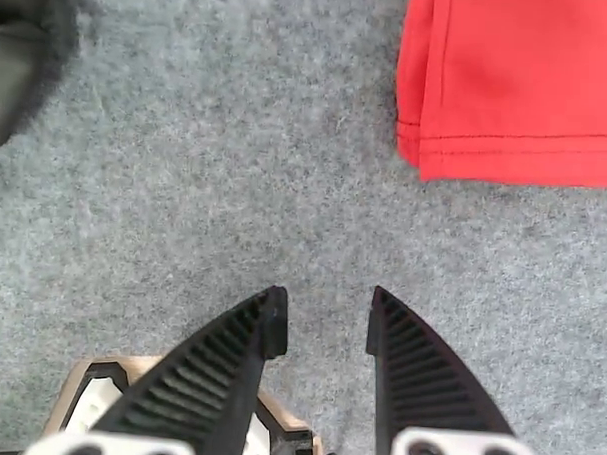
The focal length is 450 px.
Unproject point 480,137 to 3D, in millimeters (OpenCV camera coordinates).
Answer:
(71, -36, 180)

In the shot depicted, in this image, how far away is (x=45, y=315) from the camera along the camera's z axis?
223mm

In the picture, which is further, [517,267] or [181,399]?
[517,267]

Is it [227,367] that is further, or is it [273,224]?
[273,224]

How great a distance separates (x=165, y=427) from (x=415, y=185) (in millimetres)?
161

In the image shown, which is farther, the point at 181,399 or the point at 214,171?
the point at 214,171

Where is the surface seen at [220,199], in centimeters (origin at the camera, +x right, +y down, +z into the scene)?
(-3.8, -1.3, 21.0)

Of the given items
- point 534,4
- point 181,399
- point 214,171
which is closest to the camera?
point 181,399

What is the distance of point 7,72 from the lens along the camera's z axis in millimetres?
191

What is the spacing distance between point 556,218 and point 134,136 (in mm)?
203

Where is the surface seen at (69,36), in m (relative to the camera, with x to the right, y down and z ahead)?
(-0.095, -0.078, 0.188)

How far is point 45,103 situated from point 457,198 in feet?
0.617

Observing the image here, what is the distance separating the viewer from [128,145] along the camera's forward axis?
0.660 feet

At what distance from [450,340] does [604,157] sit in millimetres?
114

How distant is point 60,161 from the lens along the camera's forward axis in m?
0.202

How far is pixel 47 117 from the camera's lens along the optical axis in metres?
0.197

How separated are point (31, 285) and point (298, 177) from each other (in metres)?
0.136

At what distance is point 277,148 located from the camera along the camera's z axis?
20.4 cm

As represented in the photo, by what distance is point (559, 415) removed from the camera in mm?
254

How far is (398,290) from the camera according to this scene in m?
0.227

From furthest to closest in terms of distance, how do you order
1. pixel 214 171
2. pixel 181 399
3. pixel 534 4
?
pixel 214 171
pixel 534 4
pixel 181 399

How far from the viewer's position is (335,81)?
0.645 feet

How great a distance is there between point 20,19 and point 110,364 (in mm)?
163
